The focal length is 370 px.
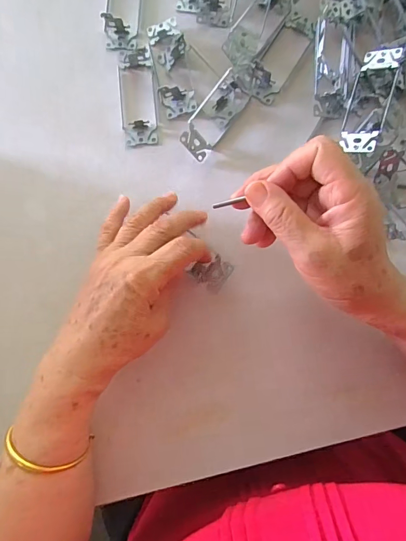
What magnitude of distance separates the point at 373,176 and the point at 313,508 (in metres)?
0.288

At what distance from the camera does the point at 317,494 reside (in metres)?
0.260

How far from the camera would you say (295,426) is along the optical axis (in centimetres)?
33.4

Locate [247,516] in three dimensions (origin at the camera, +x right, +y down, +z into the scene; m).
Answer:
(0.031, 0.171, 0.256)

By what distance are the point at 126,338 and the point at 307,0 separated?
1.263 feet

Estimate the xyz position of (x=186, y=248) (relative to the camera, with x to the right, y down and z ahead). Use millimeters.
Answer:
(-13, -17, 294)

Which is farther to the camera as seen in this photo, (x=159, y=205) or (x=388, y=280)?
(x=159, y=205)

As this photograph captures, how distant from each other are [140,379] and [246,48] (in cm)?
34.7

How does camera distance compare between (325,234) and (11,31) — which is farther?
(11,31)

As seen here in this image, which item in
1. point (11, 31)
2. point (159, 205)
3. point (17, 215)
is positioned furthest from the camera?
point (11, 31)

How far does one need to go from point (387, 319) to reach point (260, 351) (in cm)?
11.5

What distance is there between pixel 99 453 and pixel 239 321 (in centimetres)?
17.7

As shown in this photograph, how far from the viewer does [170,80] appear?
1.268ft

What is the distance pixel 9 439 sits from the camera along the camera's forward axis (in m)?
0.290

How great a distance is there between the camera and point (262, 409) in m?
0.339

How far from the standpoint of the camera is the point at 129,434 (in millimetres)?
346

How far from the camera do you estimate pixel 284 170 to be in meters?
0.259

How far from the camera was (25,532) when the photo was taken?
275 mm

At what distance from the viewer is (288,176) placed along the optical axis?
26.0 cm

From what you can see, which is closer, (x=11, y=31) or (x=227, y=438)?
(x=227, y=438)

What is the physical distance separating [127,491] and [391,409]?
255 millimetres

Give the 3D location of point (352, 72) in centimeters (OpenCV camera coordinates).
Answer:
(14.7, -19.4, 36.3)

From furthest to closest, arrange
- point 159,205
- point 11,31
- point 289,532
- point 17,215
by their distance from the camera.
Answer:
point 11,31
point 17,215
point 159,205
point 289,532
